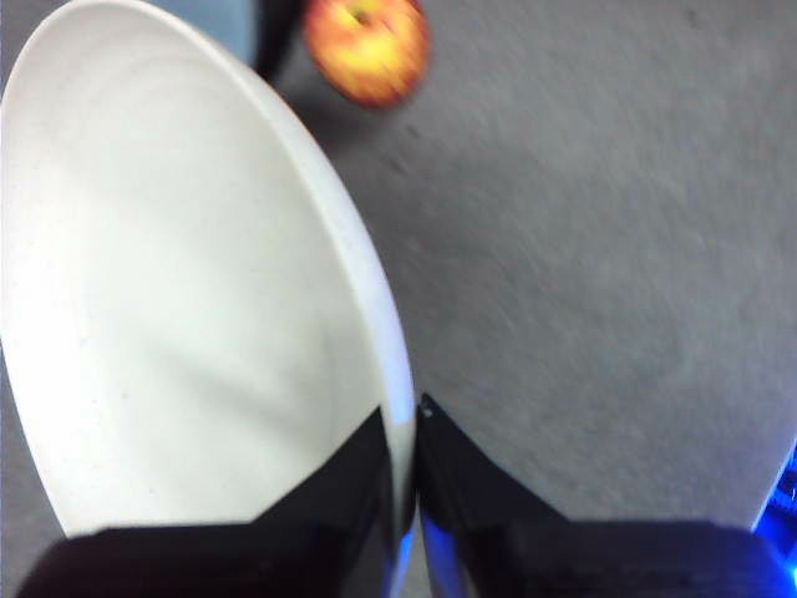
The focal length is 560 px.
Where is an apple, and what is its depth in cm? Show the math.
Position in the image: (366, 44)
Opposite edges: (310, 54), (429, 54)
Apparent size = 429 - 310 = 119 px
Actual size ≈ 6.8 cm
Depth = focal length * actual size / apparent size = 560 * 6.8 / 119 = 32.0 cm
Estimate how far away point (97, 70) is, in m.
0.165
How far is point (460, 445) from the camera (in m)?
0.103
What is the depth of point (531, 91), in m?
0.337
